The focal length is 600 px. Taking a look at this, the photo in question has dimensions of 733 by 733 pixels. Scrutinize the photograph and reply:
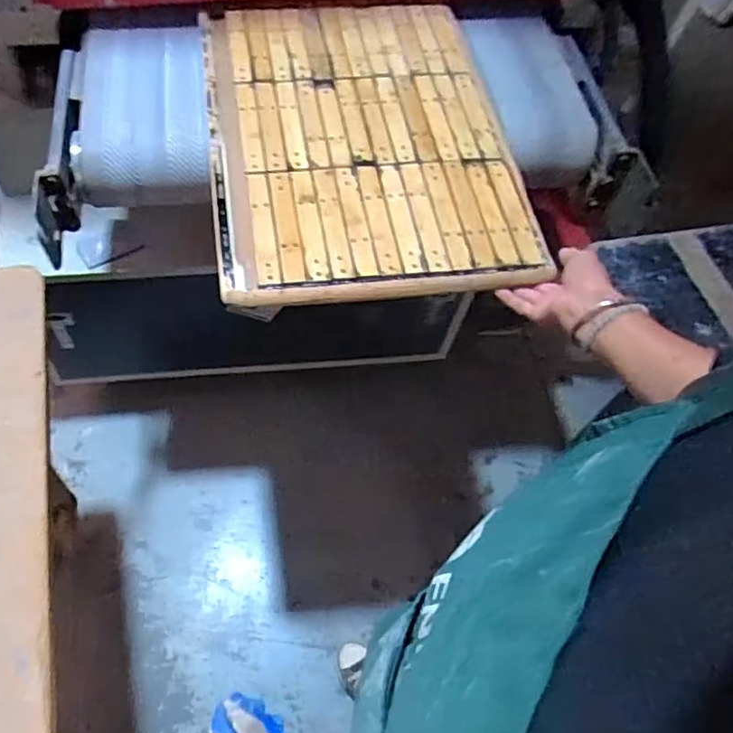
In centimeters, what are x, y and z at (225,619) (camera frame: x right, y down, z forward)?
(-33.7, 60.5, 134.7)

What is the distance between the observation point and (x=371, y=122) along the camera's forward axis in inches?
34.72

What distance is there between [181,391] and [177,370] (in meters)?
0.07

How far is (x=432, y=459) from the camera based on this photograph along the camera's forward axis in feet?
5.56

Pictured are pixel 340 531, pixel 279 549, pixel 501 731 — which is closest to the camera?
pixel 501 731

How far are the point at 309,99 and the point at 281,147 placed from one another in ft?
0.36

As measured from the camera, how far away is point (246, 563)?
1.42 metres

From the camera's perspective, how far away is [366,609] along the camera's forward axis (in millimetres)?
1382

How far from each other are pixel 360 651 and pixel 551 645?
1216 mm

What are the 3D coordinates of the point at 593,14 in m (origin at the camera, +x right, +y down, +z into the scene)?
(0.378, -0.598, 1.162)

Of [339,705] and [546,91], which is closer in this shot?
[546,91]

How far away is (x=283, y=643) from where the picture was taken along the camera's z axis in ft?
4.37

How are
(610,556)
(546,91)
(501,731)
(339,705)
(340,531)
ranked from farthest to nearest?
(340,531), (339,705), (546,91), (610,556), (501,731)

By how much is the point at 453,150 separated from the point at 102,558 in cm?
115.9

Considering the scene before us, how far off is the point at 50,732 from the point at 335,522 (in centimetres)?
112.0

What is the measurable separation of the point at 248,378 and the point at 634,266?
1028 mm

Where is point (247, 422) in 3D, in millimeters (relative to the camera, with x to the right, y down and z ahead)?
(-341, 162, 1649)

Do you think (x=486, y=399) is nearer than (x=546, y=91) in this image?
No

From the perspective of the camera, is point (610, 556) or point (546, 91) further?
point (546, 91)

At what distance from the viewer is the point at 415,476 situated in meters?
1.68

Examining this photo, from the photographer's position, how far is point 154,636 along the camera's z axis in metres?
1.29

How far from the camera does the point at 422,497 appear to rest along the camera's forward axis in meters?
1.68

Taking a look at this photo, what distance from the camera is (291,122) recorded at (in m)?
0.86
